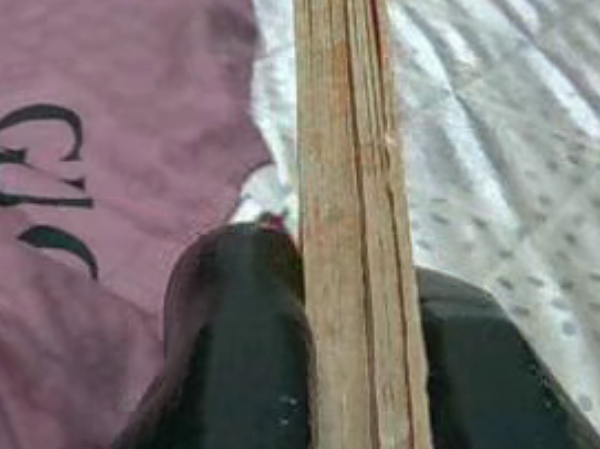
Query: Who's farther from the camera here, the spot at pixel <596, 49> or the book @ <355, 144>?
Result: the spot at pixel <596, 49>
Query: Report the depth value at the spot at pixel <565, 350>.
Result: 349 mm
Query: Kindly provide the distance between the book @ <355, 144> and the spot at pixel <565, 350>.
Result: 285 mm
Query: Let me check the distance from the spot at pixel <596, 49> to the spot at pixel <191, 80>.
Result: 293 mm
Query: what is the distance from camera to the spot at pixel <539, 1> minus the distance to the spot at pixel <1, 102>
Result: 239 mm
